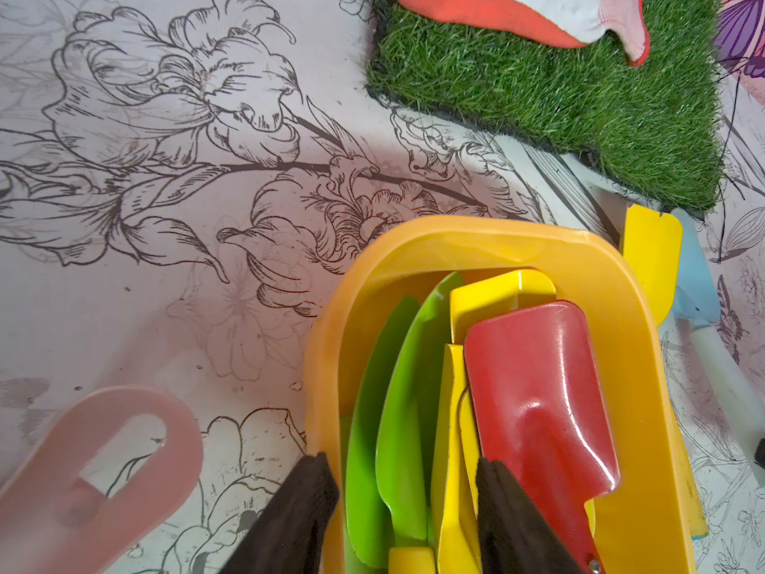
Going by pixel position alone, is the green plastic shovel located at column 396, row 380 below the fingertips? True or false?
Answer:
false
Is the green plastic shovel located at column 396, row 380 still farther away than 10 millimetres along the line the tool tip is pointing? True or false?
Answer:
true
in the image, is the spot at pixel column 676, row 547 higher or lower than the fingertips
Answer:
lower
